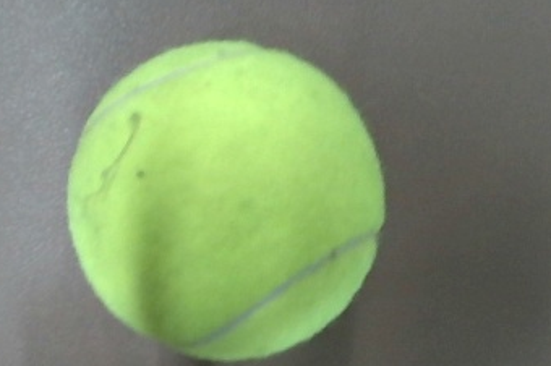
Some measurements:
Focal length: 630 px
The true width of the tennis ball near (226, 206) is 6.4 centimetres.
